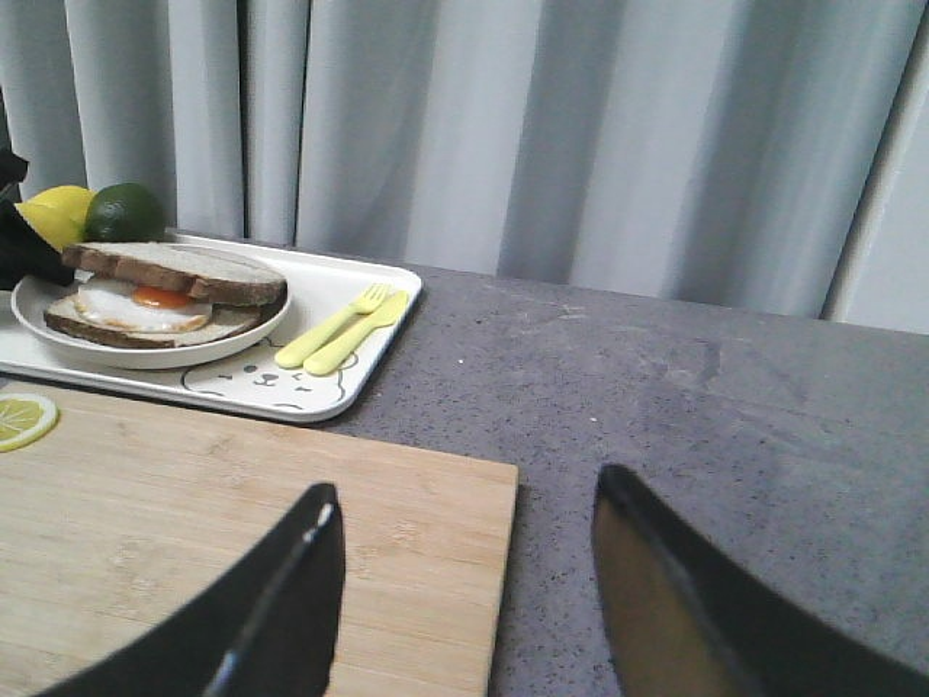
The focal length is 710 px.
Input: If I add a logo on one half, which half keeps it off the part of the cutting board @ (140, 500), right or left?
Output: right
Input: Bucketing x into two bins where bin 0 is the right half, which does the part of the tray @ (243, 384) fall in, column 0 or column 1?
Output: column 1
